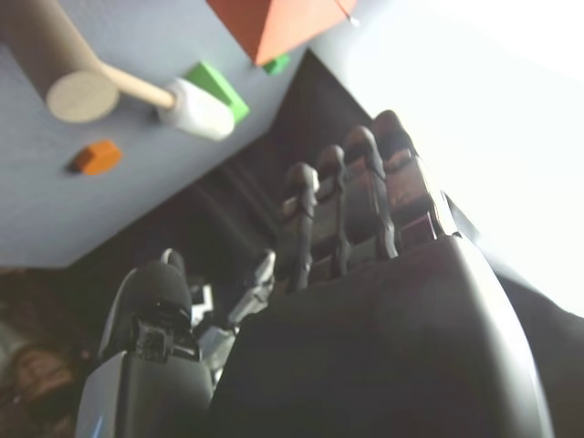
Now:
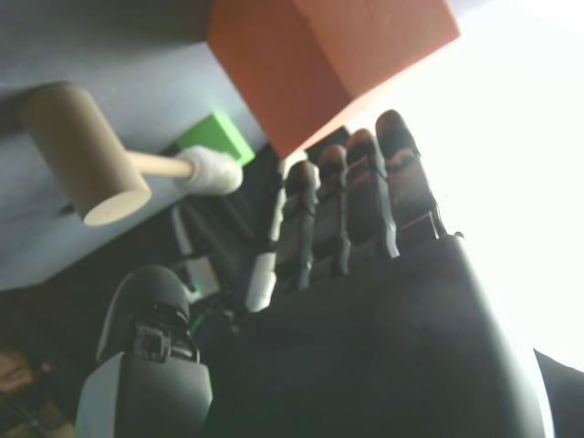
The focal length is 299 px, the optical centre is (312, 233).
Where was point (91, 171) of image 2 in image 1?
[47, 52]
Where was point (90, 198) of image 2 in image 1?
[47, 79]
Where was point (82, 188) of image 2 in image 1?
[40, 70]
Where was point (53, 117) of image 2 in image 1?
out of view
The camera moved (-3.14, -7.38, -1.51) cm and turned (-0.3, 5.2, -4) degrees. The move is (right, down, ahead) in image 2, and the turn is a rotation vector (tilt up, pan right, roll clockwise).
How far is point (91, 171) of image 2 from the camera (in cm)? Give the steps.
In image 1: (47, 52)
Lens distortion: too large to triangulate
Depth by eye ≈ 15.6 cm
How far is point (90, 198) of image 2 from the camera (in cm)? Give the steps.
In image 1: (47, 79)
Lens distortion: small
Without the rotation = (47, 79) rotated by (0.3, -5.2, 4) degrees = (6, 42)
Shift in y = 42 - 198 = -156 px
Pixels from centre = 42 - 233 = -191 px
Depth = (focal length * move down - pixels from centre * move ahead) / shift = (299 * (-7.38) - (-191) * (-1.51)) / (-156) = (-2206.62 - 288.41) / (-156) = -2495.03 / (-156) = 16.0 cm
